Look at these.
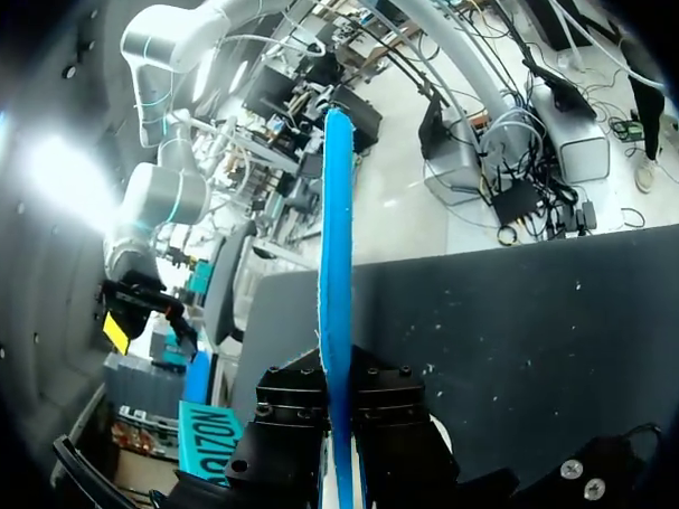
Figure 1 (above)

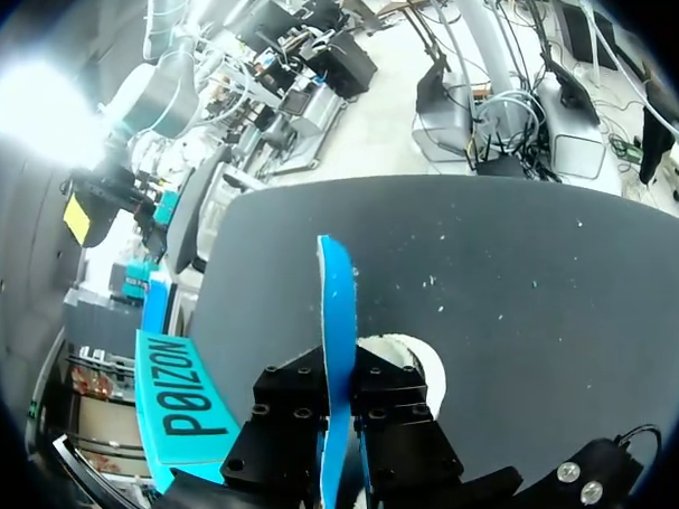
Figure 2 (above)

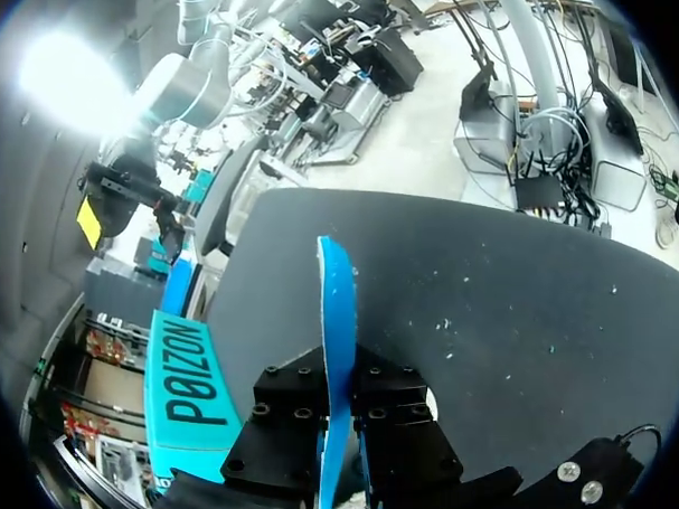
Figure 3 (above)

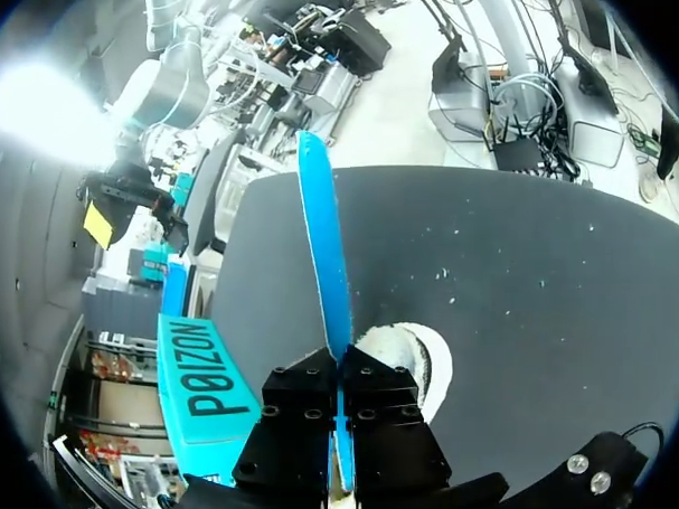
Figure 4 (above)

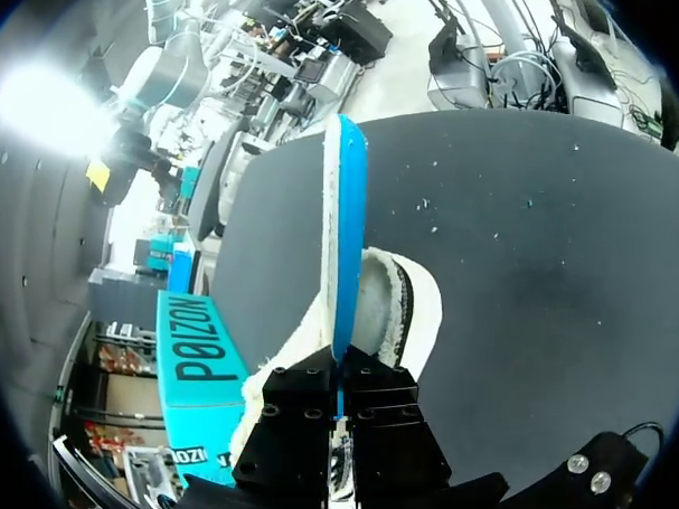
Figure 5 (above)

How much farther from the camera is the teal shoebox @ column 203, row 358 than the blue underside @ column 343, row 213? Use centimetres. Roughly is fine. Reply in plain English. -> It's 24 cm deeper.
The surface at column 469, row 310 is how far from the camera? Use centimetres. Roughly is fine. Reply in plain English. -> It's about 14 cm away.
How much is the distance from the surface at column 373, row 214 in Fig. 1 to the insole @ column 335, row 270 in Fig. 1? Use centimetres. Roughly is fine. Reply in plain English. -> They're about 153 cm apart.
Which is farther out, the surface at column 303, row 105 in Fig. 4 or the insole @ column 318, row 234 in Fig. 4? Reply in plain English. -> The surface at column 303, row 105 in Fig. 4 is further away.
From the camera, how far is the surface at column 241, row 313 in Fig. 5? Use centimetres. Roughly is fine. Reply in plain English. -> It's 40 cm away.
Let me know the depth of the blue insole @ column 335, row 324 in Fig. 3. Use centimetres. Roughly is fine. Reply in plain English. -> I'd estimate 7 cm.
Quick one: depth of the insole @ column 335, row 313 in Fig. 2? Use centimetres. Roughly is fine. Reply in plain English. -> Roughly 8 cm from the viewpoint.
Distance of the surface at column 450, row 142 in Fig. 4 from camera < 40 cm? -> Nope
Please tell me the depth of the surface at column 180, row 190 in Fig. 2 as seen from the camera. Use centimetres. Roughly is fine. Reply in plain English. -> 206 cm.
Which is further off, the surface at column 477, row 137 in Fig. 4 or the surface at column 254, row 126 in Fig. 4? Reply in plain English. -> The surface at column 254, row 126 in Fig. 4 is further.
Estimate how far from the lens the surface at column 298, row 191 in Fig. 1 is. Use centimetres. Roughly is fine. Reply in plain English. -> Roughly 220 cm.
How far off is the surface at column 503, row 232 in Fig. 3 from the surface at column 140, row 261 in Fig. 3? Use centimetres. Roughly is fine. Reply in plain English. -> Just about 202 cm.
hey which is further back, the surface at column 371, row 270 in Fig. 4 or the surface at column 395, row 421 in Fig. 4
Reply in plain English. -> The surface at column 371, row 270 in Fig. 4 is further away.
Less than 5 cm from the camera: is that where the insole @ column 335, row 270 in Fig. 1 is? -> Nope
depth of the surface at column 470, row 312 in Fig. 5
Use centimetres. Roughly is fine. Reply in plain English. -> Depth: 14 cm.
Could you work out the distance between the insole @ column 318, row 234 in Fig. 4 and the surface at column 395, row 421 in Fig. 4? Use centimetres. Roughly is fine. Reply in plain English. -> Close to 8 cm.
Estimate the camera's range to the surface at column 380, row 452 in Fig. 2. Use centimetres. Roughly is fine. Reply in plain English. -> The surface at column 380, row 452 in Fig. 2 sits about 4 cm away.
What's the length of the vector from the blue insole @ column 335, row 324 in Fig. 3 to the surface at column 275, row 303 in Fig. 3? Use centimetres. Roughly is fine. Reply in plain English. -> That's roughly 28 cm.
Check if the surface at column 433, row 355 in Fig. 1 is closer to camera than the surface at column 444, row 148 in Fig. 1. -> Yep
